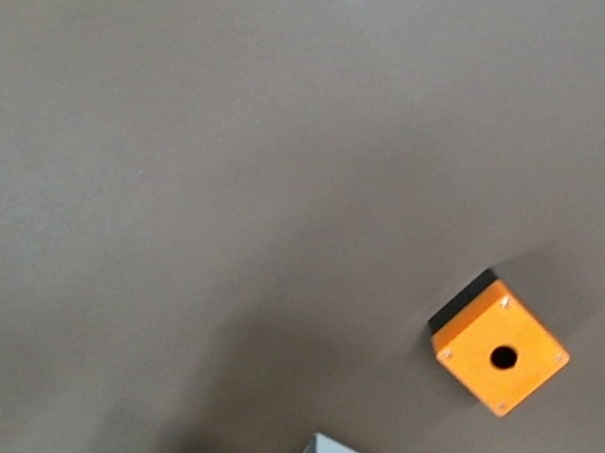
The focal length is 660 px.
Operator: the orange box how wide
A. 313 mm B. 173 mm C. 53 mm D. 96 mm
Robot: D
